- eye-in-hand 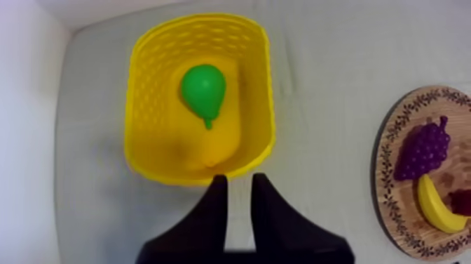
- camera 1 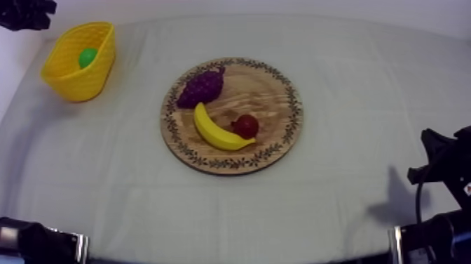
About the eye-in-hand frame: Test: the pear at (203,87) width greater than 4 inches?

No

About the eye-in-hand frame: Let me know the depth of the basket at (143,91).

14.9 inches

